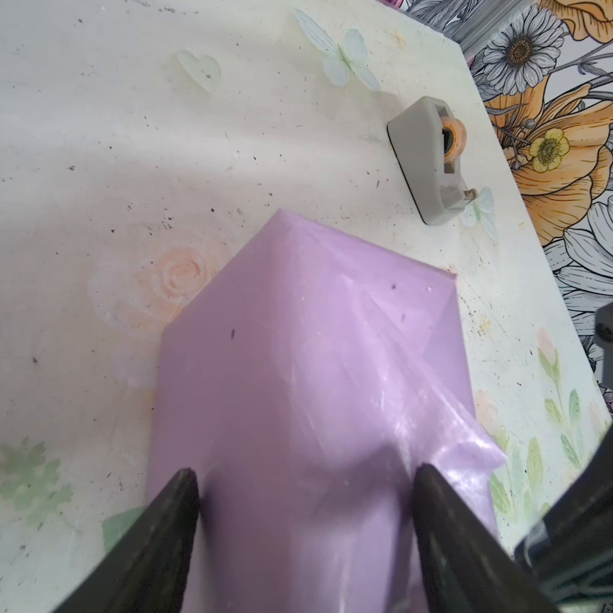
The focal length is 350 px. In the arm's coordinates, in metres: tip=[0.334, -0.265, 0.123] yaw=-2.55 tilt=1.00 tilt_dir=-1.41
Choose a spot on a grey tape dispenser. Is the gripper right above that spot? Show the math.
Grey tape dispenser: at (425, 156)
Going straight down, the gripper lands at: (303, 491)
Gap right in the image ≈ 0.203 m
Gap up in the image ≈ 0.271 m
Image right, in the arm's axes = (cos(yaw), sin(yaw)) = (cos(-2.55), sin(-2.55)) = (-0.830, -0.558)
Image up, in the arm's axes = (-sin(yaw), cos(yaw)) = (0.558, -0.830)
Move = gap right × image right + gap up × image up = 0.203 × (-0.830, -0.558) + 0.271 × (0.558, -0.830) = (-0.017, -0.338) m
Goal = tip + move = (0.334, -0.265) + (-0.017, -0.338) = (0.317, -0.603) m
Length of the move = √((-0.017)² + (-0.338)²) = 0.338 m
Lined up (within 0.02 m)? 0.338 ≥ 0.02, so no
